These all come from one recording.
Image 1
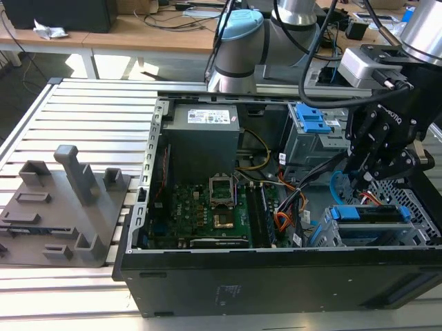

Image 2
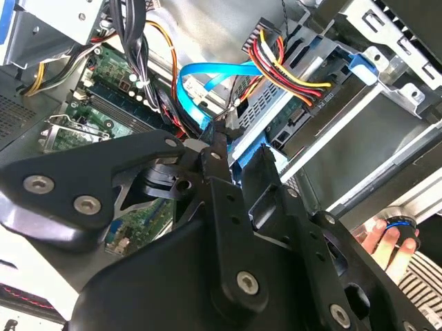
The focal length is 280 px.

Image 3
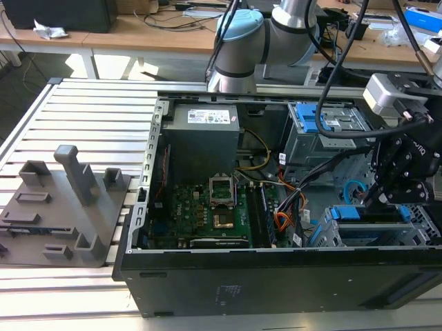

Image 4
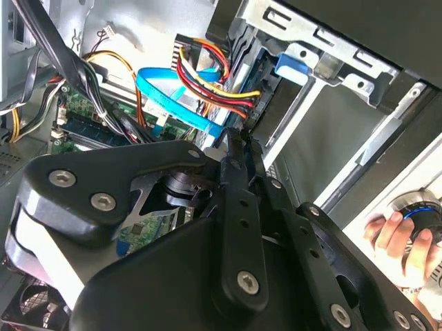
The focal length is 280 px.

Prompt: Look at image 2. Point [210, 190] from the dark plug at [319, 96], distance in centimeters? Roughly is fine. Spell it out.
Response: Eleven centimetres.

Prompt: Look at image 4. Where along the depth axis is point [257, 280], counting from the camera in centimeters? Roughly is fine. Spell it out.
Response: Seven centimetres.

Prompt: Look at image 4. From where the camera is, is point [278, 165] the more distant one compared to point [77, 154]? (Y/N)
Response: Y.

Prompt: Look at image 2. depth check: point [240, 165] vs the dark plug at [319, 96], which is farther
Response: Point [240, 165].

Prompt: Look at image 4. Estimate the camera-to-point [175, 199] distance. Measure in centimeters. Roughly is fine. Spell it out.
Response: Eleven centimetres.

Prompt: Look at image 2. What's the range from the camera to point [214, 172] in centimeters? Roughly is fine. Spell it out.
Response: Eleven centimetres.

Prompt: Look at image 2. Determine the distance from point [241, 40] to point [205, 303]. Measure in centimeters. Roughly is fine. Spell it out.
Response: Twenty-nine centimetres.

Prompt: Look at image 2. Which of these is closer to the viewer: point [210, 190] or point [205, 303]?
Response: Point [205, 303].

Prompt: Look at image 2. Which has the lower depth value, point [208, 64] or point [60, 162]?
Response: Point [60, 162].

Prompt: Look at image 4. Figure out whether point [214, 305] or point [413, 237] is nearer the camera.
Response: Point [214, 305].

